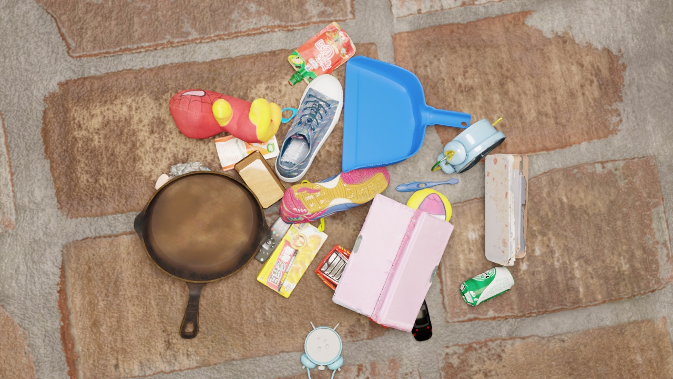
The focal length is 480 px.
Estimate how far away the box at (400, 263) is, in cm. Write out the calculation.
Endpoints: (418, 210), (373, 321)
True size ≈ 23.0 cm
Apparent size = sqrt((418 - 373)^2 + (321 - 210)^2) = 120 px
Distance from the camera = focal length * true size / apparent size = 480 * 23.0 / 120 = 92.0 cm
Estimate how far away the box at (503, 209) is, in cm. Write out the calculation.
Endpoints: (506, 154), (506, 266)
True size ≈ 22.4 cm
Apparent size = 266 - 154 = 112 px
Distance from the camera = focal length * true size / apparent size = 480 * 22.4 / 112 = 96.0 cm
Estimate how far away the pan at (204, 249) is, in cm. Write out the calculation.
Endpoints: (264, 215), (179, 330)
True size ≈ 27.9 cm
Apparent size = sqrt((264 - 179)^2 + (330 - 215)^2) = 143 px
Distance from the camera = focal length * true size / apparent size = 480 * 27.9 / 143 = 93.7 cm
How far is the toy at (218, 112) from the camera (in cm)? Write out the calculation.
Endpoints: (170, 111), (281, 119)
True size ≈ 21.7 cm
Apparent size = sqrt((281 - 170)^2 + (119 - 111)^2) = 111 px
Distance from the camera = focal length * true size / apparent size = 480 * 21.7 / 111 = 93.8 cm
